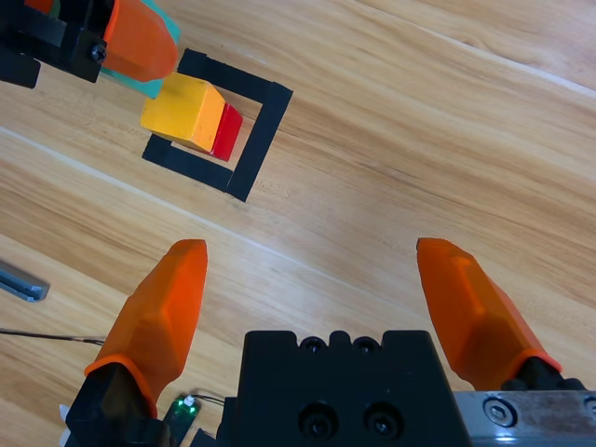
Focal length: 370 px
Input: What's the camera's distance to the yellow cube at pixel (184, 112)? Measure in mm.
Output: It's 234 mm away.
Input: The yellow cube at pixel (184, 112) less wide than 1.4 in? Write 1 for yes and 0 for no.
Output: 0
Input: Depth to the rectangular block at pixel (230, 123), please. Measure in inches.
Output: Roughly 11.2 in from the viewpoint.
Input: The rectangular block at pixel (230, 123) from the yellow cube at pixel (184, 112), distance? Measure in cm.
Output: Straight line: 5.5 cm.
